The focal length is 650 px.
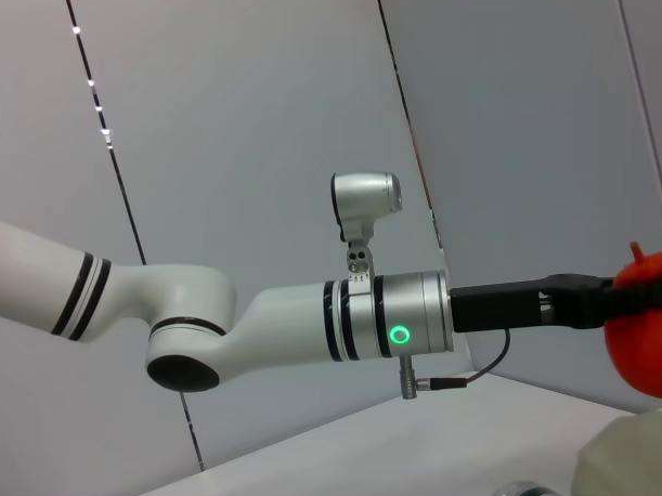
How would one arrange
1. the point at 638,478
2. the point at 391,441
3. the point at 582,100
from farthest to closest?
the point at 391,441 > the point at 582,100 > the point at 638,478

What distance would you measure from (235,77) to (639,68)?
0.513m

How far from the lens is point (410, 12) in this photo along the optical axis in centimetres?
88.2

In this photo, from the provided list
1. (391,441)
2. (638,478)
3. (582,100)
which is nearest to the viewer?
(638,478)

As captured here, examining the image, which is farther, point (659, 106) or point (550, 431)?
point (550, 431)

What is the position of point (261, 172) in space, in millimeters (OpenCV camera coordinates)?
(-94, -102, 890)

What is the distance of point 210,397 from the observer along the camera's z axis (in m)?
0.859

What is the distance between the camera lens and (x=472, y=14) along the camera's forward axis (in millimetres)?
756

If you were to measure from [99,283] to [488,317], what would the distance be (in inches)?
11.45

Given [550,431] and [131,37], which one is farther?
[131,37]

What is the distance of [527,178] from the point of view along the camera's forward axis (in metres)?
0.737

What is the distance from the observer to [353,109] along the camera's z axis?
93.2 cm

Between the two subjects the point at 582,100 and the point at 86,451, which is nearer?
the point at 582,100

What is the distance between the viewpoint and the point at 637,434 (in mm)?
504

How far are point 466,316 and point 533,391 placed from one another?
15.78 inches

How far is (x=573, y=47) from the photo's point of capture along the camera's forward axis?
2.046 ft

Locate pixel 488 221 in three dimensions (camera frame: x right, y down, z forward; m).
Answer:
(0.199, -0.034, 0.829)

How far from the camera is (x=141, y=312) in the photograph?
520mm

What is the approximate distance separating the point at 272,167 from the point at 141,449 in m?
0.402

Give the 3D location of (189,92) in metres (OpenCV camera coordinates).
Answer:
(-0.186, -0.204, 0.866)

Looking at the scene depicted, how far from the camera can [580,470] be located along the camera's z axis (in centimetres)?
46.9

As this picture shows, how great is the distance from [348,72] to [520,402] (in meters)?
0.501

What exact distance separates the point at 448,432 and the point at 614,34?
0.446 meters
